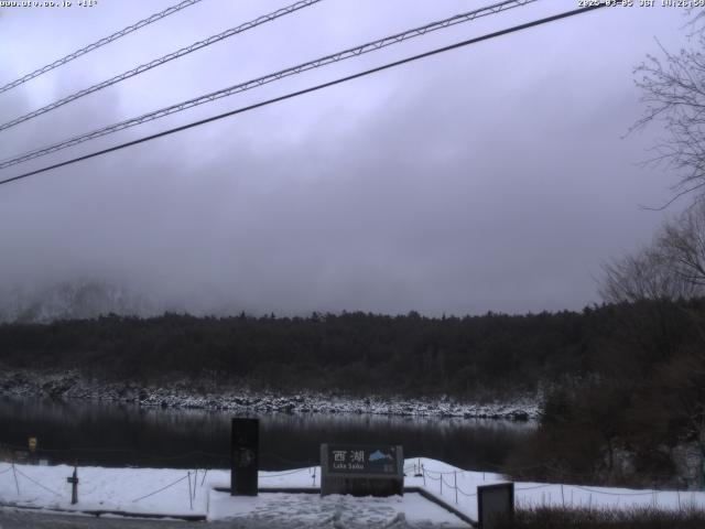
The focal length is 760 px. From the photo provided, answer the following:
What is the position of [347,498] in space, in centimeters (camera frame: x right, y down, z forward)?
(-13, 636, 2062)

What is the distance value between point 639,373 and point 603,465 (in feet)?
32.7

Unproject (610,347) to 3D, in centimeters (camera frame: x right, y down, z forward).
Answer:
(1810, 583, 5316)

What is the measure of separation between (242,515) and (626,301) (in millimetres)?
40524

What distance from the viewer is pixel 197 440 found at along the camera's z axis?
229 ft

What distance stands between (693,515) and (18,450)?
41.6 m

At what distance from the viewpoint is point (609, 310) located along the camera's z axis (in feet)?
215

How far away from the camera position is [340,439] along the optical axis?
2847 inches

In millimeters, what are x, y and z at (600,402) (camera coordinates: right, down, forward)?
(13782, 7670, 42094)

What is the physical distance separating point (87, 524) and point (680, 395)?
96.0 feet

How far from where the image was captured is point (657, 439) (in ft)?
123

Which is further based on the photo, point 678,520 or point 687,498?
point 687,498

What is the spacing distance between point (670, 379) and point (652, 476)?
4945 millimetres

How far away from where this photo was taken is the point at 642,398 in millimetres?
40594

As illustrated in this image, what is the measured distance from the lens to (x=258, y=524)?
17328 mm

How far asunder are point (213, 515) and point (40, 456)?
31.7m

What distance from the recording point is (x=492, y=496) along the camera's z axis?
15.0m

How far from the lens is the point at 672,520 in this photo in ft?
48.8

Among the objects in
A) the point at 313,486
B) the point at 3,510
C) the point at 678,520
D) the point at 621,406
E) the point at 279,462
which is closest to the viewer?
the point at 678,520

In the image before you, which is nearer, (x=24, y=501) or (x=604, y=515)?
(x=604, y=515)

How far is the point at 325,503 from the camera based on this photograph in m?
20.0

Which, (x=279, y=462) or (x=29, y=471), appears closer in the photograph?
(x=29, y=471)

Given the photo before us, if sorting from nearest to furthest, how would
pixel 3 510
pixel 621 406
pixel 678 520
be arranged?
pixel 678 520, pixel 3 510, pixel 621 406
